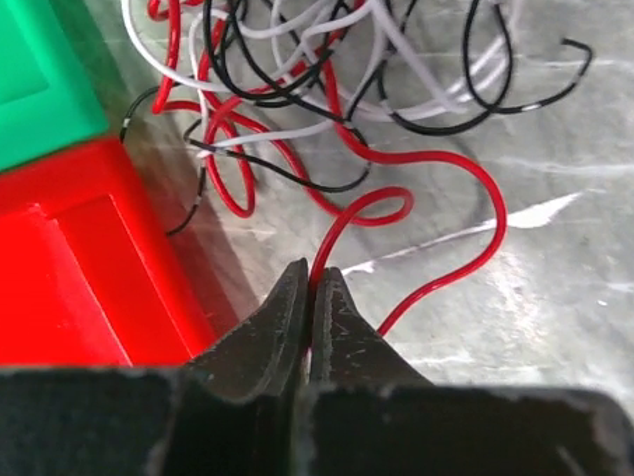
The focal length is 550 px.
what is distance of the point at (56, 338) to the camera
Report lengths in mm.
241 mm

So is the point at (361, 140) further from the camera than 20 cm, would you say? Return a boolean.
false

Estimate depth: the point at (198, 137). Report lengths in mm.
184 mm

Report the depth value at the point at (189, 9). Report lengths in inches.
6 in

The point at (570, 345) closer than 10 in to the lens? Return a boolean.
true

